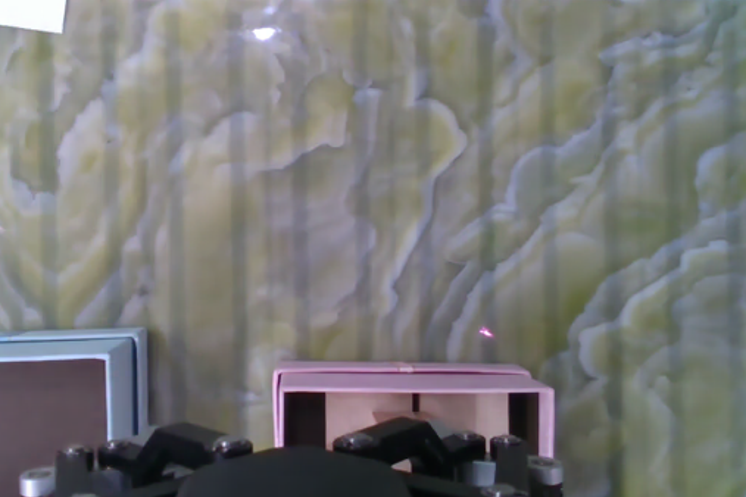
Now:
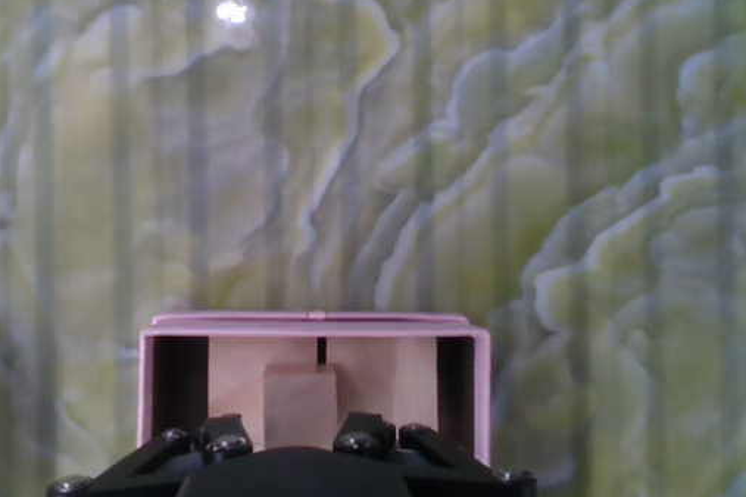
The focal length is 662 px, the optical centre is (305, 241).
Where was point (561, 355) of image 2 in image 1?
[600, 396]
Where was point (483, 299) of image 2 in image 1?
[536, 351]
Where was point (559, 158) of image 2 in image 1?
[599, 234]
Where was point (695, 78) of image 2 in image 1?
[710, 168]
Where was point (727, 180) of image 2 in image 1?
[736, 252]
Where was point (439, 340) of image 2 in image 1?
[510, 395]
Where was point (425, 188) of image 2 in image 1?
[489, 260]
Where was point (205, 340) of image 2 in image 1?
[323, 393]
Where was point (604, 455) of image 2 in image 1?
[635, 479]
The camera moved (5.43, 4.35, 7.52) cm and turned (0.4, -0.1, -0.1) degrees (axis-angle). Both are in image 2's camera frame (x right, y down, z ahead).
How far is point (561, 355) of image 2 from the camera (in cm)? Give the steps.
Match in image 1: (600, 396)
Lens distortion: small
With the camera's turn undone = (600, 396) rotated by (-0.4, 0.1, 0.1) degrees = (602, 402)
Parallax in y = 402 - 355 = 47 px
Pixels from centre = 402 - 241 = 161 px
Depth = (focal length * move down - pixels from centre * move ahead) / parallax = (662 * 4.35 - 161 * 7.52) / 47 = (2879.7 - 1210.72) / 47 = 1668.98 / 47 = 35.5 cm
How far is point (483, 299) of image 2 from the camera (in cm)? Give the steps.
Match in image 1: (536, 351)
Lens distortion: small
With the camera's turn undone = (536, 351) rotated by (-0.4, 0.1, 0.1) degrees = (537, 356)
Parallax in y = 356 - 299 = 57 px
Pixels from centre = 356 - 241 = 115 px
Depth = (focal length * move down - pixels from centre * move ahead) / parallax = (662 * 4.35 - 115 * 7.52) / 57 = (2879.7 - 864.8) / 57 = 2014.9 / 57 = 35.3 cm
